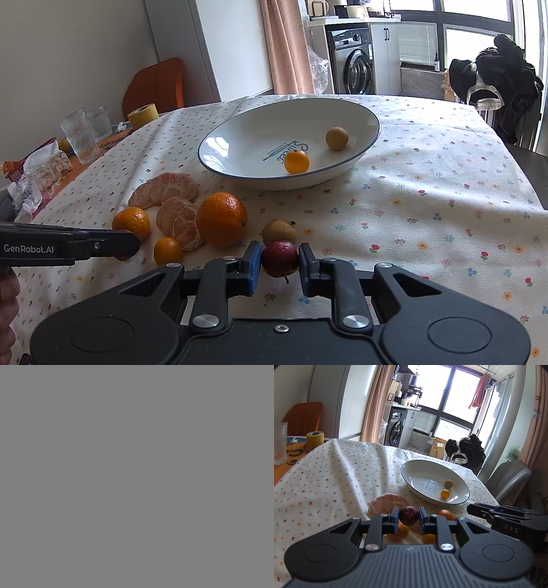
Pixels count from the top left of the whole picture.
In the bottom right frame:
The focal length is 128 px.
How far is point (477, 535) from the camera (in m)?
0.063
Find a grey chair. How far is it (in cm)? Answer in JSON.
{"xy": [508, 478], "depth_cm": 92.0}
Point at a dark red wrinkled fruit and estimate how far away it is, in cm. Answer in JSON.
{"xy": [409, 515], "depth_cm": 12.8}
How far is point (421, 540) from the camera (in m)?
0.217
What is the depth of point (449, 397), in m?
2.260
